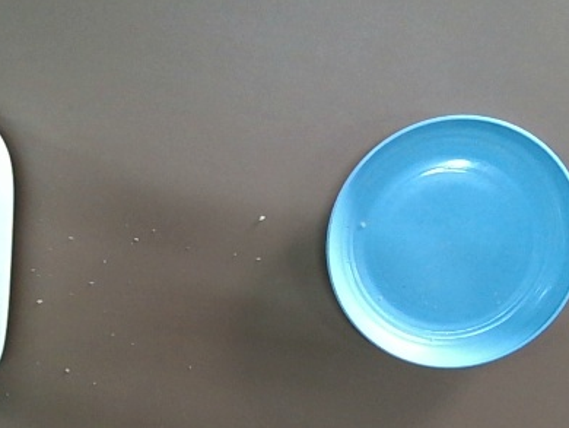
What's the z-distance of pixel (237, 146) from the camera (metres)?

0.446

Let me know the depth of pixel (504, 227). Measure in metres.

0.443

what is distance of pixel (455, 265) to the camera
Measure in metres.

0.449

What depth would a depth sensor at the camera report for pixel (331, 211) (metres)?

0.452

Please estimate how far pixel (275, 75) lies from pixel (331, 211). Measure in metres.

0.113

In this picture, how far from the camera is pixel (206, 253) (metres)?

0.460

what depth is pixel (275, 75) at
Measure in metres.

0.437

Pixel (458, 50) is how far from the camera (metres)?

0.431

